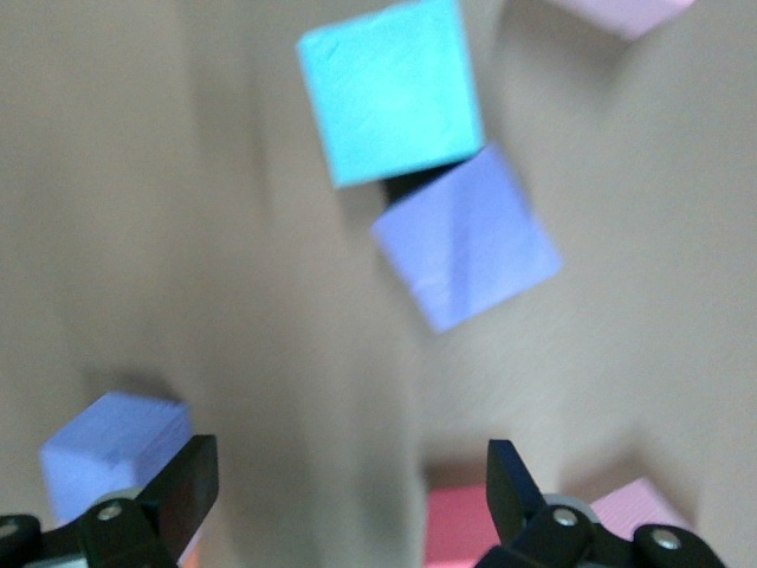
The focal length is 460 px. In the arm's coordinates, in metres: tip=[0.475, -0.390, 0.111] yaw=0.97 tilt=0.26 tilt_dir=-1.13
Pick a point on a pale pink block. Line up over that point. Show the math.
Pale pink block: at (629, 18)
Spot straight below the gripper: (391, 331)
Error right in the picture: about 0.106 m
Error up in the picture: about 0.157 m
Picture right, in the arm's axes = (cos(yaw), sin(yaw)) = (cos(0.97), sin(0.97)) = (0.565, 0.825)
Picture up, in the arm's axes = (-sin(yaw), cos(yaw)) = (-0.825, 0.565)
Move = error right * picture right + error up * picture up = 0.106 * (0.565, 0.825) + 0.157 * (-0.825, 0.565) = (-0.070, 0.176) m
Goal = tip + move = (0.475, -0.390) + (-0.070, 0.176) = (0.405, -0.214) m
Length of the move = sqrt((-0.070)^2 + 0.176^2) = 0.189 m
Lined up before moving (within 0.02 m)? 0.189 >= 0.02, so no
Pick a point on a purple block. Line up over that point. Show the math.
Purple block: at (466, 243)
Spot straight below the gripper: (391, 331)
Error right in the picture: about 0.039 m
Error up in the picture: about 0.068 m
Picture right, in the arm's axes = (cos(yaw), sin(yaw)) = (cos(0.97), sin(0.97)) = (0.565, 0.825)
Picture up, in the arm's axes = (-sin(yaw), cos(yaw)) = (-0.825, 0.565)
Move = error right * picture right + error up * picture up = 0.039 * (0.565, 0.825) + 0.068 * (-0.825, 0.565) = (-0.034, 0.071) m
Goal = tip + move = (0.475, -0.390) + (-0.034, 0.071) = (0.441, -0.319) m
Length of the move = sqrt((-0.034)^2 + 0.071^2) = 0.079 m
Lined up before moving (within 0.02 m)? 0.079 >= 0.02, so no
